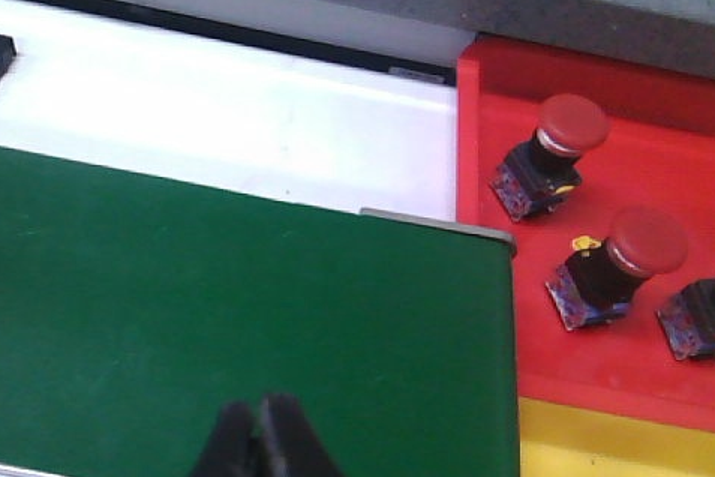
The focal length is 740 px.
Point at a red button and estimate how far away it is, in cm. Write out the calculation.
Location: (574, 122)
Edge pixels: (543, 105), (603, 139)
Size in pixels = √((603 − 543)² + (139 − 105)²) = 69 px
Physical size ≈ 3.5 cm
Distance = focal length × physical size / size in pixels = 740 × 3.5 / 69 = 37.5 cm
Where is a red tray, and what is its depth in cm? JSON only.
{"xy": [667, 156], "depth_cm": 49.2}
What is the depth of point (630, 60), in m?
0.458
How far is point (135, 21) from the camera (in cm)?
51.0
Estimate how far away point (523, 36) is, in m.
0.456
